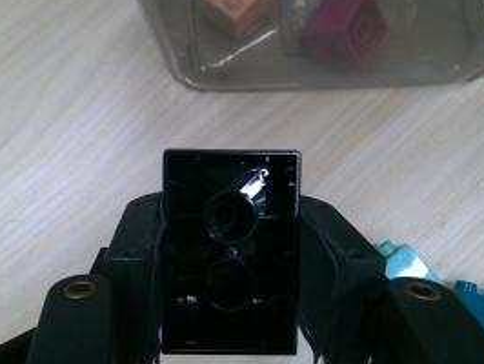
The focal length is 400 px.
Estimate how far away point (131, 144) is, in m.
0.240
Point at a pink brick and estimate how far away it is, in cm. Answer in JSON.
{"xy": [233, 8], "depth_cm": 24.4}
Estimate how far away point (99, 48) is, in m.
0.254
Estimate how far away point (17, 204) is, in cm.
23.8
